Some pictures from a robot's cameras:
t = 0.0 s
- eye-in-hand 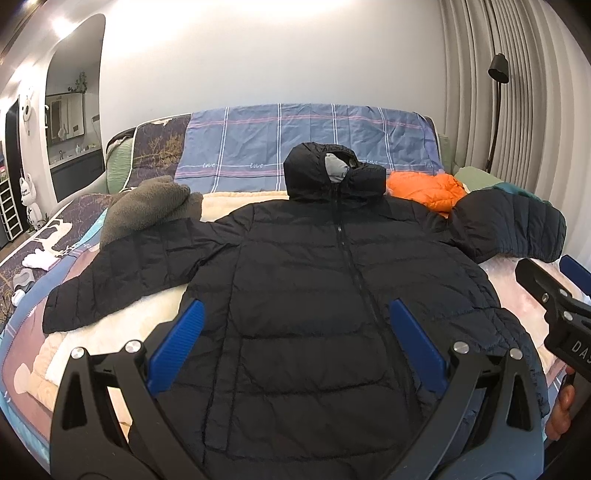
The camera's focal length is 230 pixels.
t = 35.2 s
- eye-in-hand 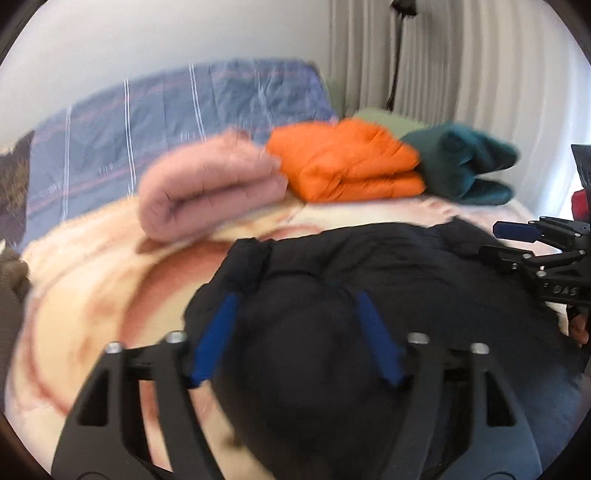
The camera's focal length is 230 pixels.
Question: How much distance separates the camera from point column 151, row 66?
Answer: 68.0cm

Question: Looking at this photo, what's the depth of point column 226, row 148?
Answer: 31.8cm

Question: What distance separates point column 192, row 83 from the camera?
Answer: 75.1cm

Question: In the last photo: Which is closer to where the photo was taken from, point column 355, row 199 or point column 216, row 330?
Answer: point column 216, row 330

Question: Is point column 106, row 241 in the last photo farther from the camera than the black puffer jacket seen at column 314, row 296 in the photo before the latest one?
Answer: yes

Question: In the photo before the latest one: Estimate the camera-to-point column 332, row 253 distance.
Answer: 38.2cm

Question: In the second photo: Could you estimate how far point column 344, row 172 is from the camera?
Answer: 31.8cm

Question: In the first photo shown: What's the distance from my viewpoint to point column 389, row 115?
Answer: 115.4cm

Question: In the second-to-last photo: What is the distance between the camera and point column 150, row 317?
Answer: 26.6cm

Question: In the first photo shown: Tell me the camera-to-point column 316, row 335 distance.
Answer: 23.3cm

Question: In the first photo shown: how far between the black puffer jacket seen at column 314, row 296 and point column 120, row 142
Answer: 163.7cm

